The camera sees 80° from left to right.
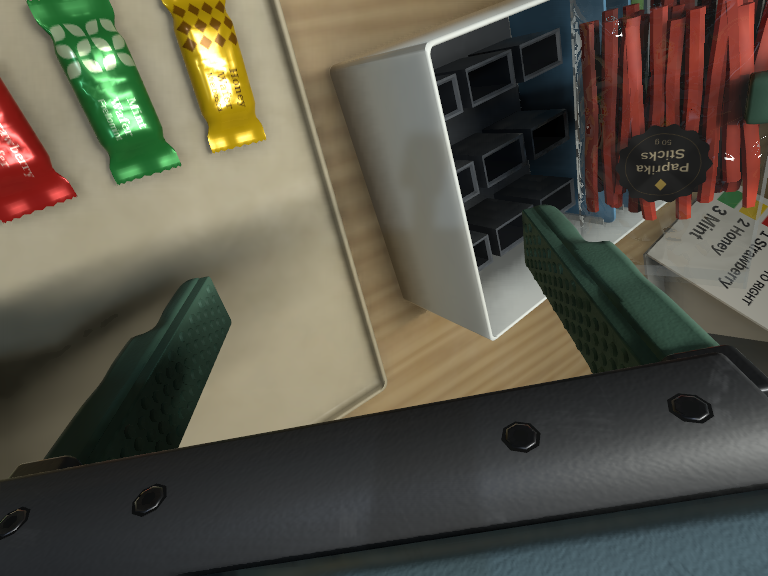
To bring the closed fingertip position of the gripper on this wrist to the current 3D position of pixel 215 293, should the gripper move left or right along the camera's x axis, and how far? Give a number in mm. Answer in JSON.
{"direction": "left", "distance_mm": 51}

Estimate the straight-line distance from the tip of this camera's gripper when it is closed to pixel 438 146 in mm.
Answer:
128

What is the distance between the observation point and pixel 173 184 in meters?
0.26

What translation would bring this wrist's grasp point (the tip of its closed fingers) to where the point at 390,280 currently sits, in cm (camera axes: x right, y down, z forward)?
(1.1, 0.0, 22.7)

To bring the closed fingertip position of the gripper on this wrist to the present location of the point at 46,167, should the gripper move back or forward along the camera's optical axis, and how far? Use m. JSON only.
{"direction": "forward", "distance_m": 0.068}

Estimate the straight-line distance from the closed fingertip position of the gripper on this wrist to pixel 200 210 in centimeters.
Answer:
16.7

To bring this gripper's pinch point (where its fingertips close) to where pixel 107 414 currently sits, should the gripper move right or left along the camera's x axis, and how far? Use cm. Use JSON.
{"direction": "left", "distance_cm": 5.5}

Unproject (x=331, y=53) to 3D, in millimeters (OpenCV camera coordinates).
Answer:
(-35, -154, 301)

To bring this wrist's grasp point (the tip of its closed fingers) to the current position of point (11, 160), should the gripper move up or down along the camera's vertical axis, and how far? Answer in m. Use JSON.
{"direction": "up", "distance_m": 0.052}

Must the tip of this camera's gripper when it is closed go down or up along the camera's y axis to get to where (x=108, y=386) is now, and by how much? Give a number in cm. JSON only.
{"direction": "down", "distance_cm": 3.0}

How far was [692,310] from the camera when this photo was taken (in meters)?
0.66

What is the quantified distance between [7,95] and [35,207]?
5.1 cm

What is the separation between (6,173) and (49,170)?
17 millimetres

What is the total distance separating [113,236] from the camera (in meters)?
0.25

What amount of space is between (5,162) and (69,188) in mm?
27

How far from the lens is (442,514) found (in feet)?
0.17

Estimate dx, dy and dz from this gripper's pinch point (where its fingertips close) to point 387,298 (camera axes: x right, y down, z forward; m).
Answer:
(0.008, 0.015, 0.230)

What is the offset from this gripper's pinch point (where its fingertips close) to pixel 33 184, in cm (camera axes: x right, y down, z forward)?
(-16.4, -4.4, 6.8)

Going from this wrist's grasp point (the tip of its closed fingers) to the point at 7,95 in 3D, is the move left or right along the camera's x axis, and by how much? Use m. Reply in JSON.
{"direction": "left", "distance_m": 0.164}

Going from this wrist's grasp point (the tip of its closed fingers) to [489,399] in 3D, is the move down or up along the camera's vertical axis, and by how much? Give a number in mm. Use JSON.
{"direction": "down", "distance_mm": 22}
